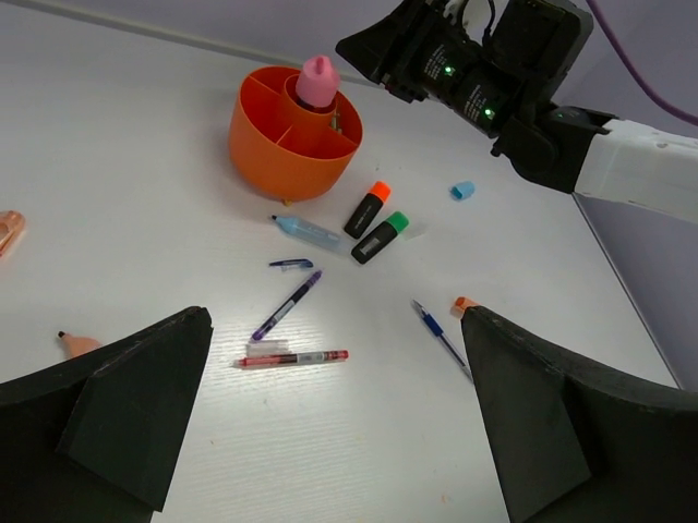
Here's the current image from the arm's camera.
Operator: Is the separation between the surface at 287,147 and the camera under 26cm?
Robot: No
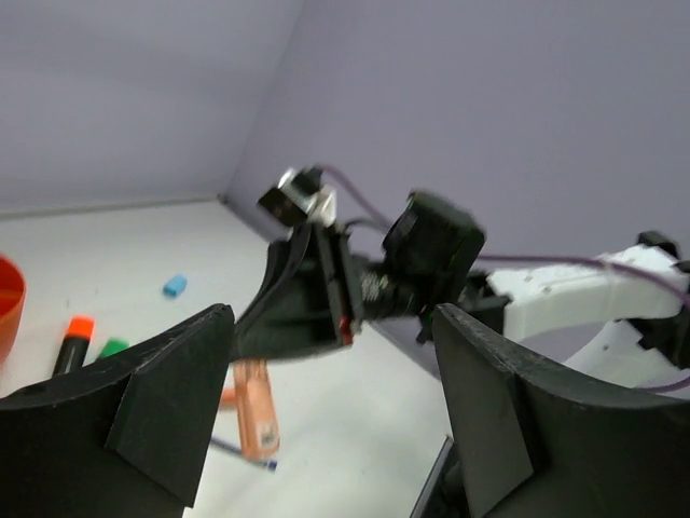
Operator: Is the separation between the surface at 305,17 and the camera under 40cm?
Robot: No
